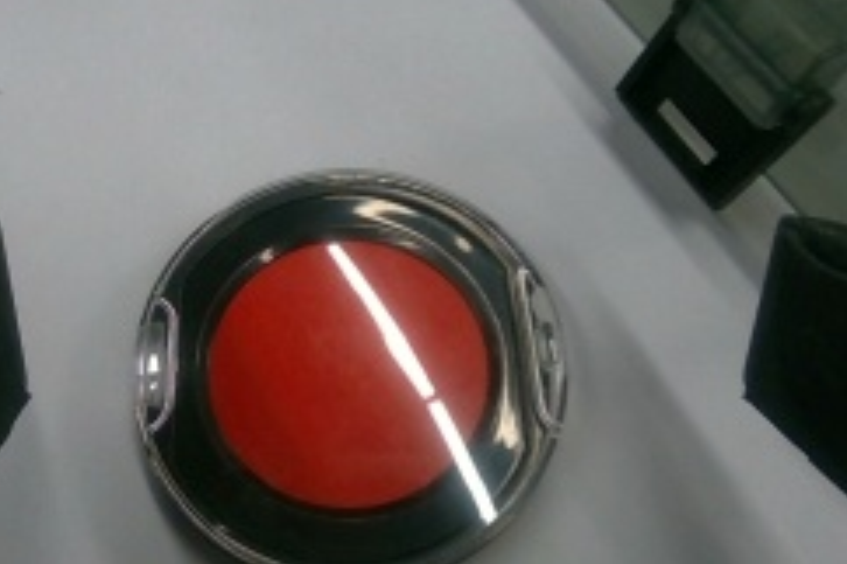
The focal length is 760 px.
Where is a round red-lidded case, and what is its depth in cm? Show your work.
Pixel: (351, 376)
Edges: (138, 380), (561, 380)
Size in the image = 561 - 138 = 423 px
True size: about 6.2 cm
Distance from the camera = focal length * true size / size in the image = 760 * 6.2 / 423 = 11.1 cm
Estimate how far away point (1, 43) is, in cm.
14.9
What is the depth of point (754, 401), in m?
0.087
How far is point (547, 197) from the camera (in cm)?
12.9
